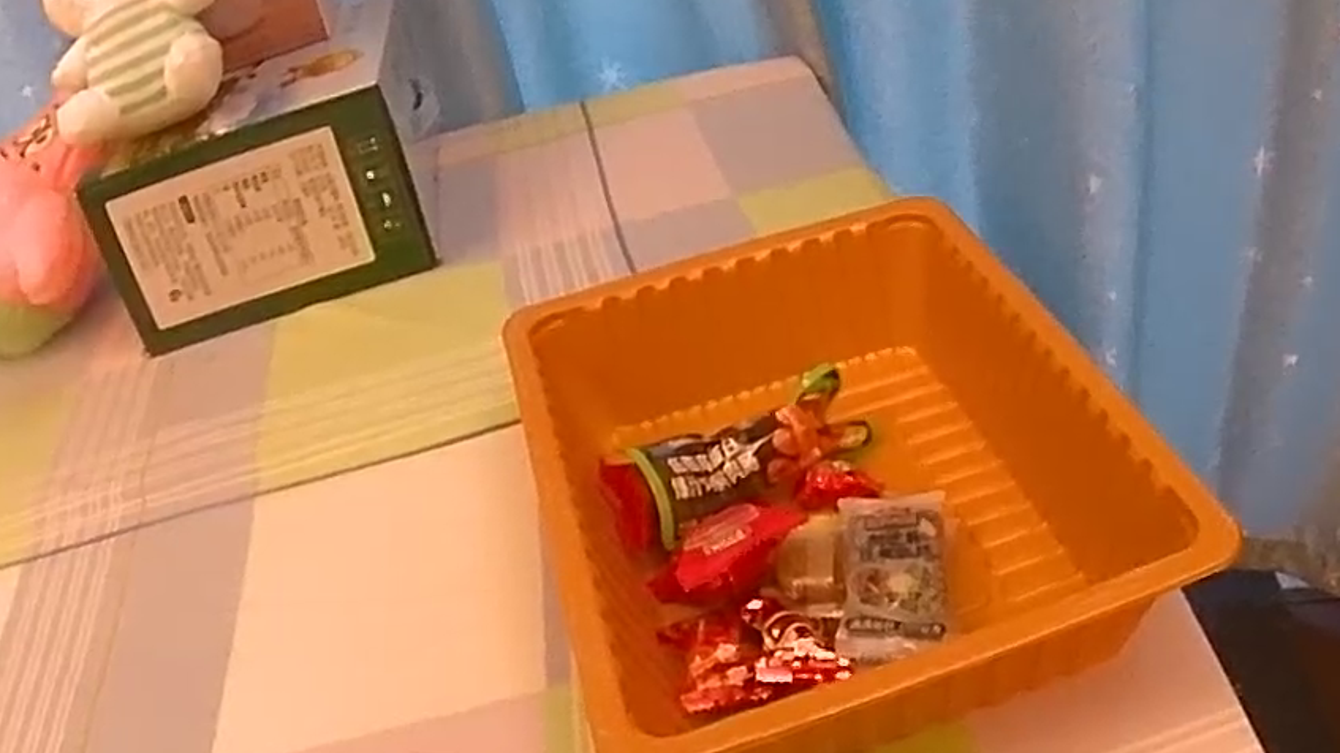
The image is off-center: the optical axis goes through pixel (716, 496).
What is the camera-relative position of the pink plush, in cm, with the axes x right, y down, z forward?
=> (-48.5, -17.1, 68.9)
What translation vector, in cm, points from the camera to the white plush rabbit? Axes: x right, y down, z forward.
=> (-36.6, -29.3, 61.4)
